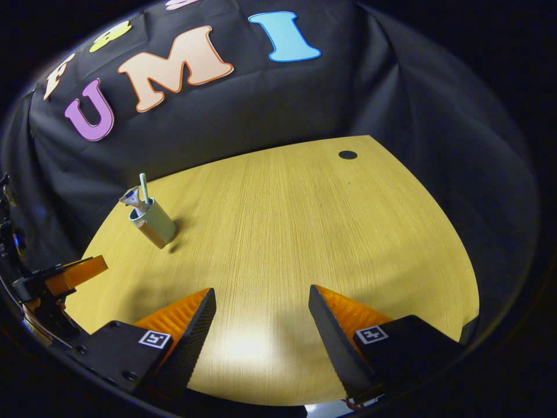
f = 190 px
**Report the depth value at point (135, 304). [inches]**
Around 9.5 in.

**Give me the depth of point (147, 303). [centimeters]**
Depth: 24.3 cm.

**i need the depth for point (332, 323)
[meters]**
Looks like 0.086 m.

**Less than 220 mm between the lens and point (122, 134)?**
no

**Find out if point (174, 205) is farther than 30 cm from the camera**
yes

